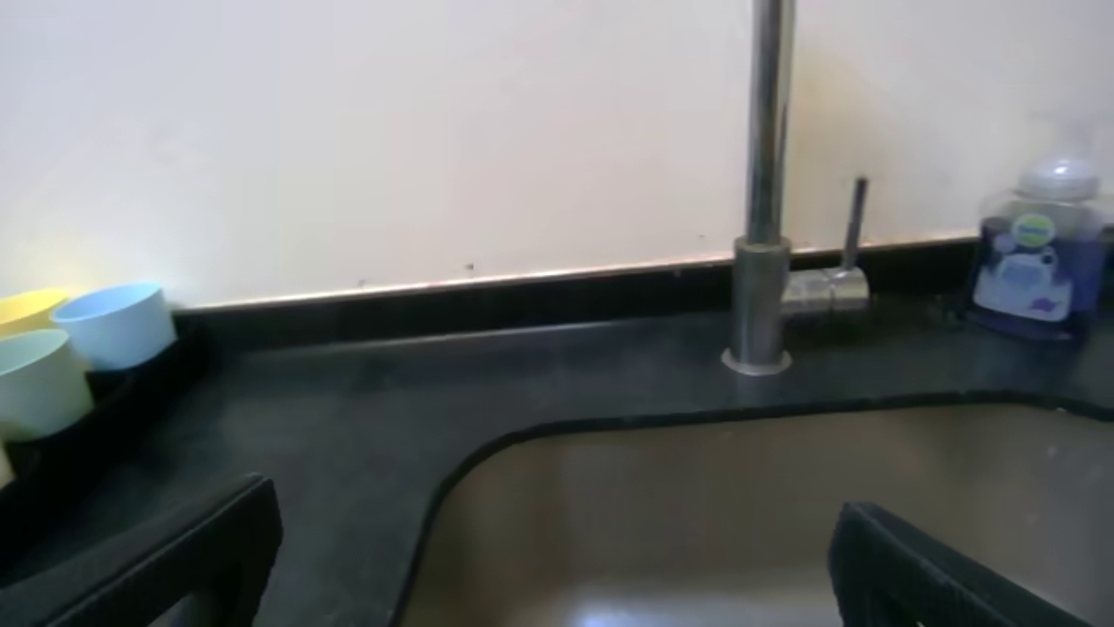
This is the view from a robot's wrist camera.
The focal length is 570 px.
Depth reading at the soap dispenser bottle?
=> approx. 16.6 inches
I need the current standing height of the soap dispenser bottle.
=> approx. 4.3 inches
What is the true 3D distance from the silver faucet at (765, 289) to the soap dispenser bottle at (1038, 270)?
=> approx. 8.5 inches
